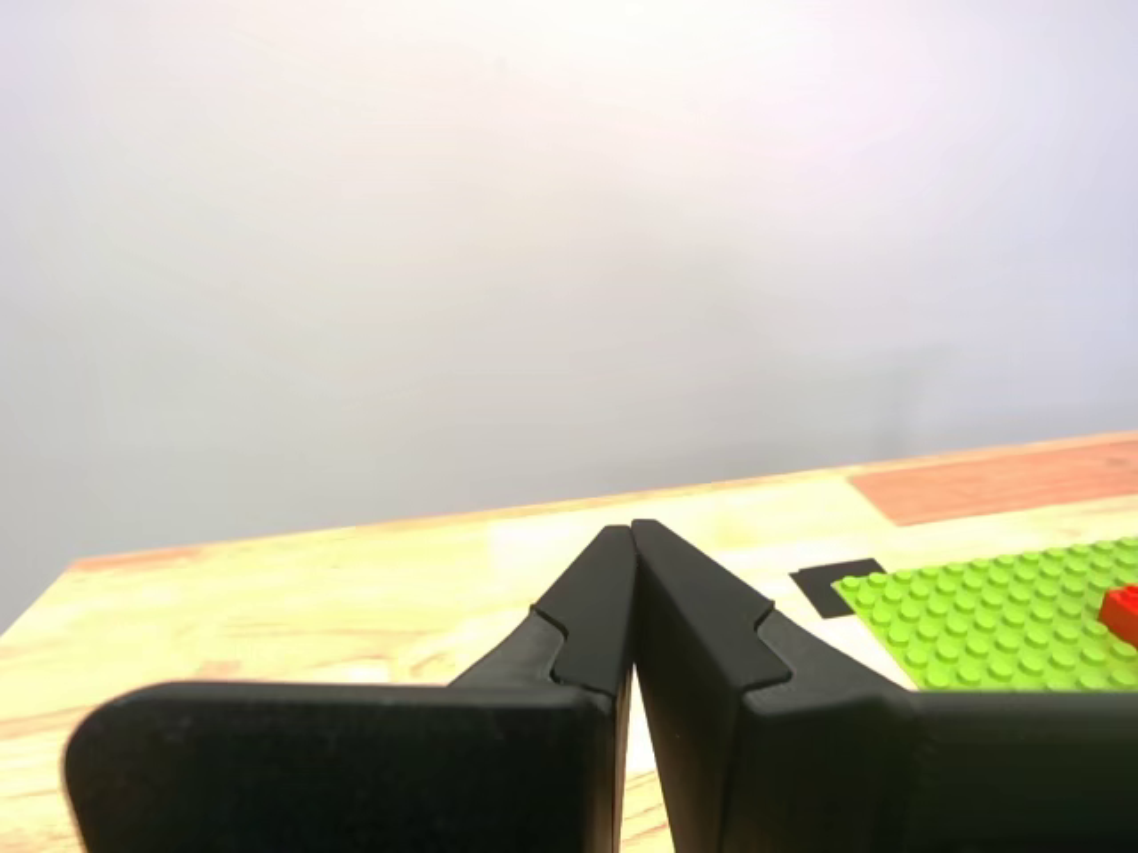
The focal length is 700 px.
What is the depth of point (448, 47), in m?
0.86
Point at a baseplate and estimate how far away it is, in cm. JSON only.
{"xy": [998, 608], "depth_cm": 37.1}
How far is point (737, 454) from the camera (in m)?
1.12
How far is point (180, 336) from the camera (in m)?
0.93
